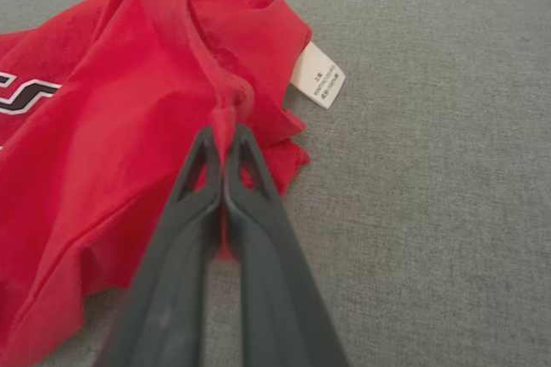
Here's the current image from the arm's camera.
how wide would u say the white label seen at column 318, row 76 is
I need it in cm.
About 3.0 centimeters.
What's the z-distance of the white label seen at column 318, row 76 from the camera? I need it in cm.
About 22.6 centimeters.
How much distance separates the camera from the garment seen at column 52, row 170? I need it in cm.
About 17.1 centimeters.
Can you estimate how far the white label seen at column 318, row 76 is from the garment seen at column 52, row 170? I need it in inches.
About 5.5 inches.
